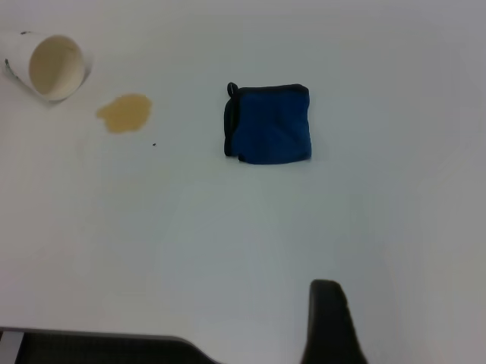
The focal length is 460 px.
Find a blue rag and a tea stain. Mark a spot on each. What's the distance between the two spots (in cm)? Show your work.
Blue rag: at (267, 123), depth ≈ 59.4 cm
Tea stain: at (124, 112), depth ≈ 64.1 cm
Offset in the image plane ≈ 19.6 cm
Depth offset = 64.1 − 59.4 = 4.7 cm
Straight-line distance = √(offset in the image plane² + depth offset²) = √(19.6² + 4.7²) = 20.2 cm
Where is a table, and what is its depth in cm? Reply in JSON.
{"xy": [228, 243], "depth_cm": 52.7}
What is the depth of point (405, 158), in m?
0.57
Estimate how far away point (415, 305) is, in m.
0.47
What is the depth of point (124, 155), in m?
0.60
